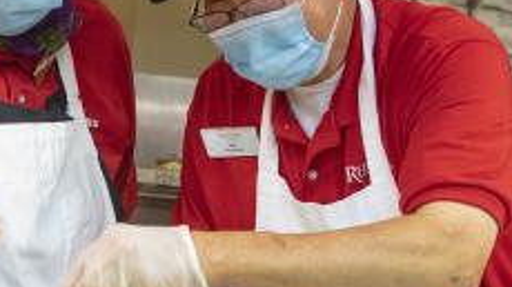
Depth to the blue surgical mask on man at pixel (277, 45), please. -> I'd estimate 246.2 cm.
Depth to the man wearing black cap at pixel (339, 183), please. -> I'd estimate 256.6 cm.
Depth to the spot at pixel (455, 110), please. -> I'd estimate 238.9 cm.
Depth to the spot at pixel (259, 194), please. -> I'd estimate 260.9 cm.
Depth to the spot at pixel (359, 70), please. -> I'd estimate 257.7 cm.
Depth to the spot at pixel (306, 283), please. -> I'd estimate 225.7 cm.
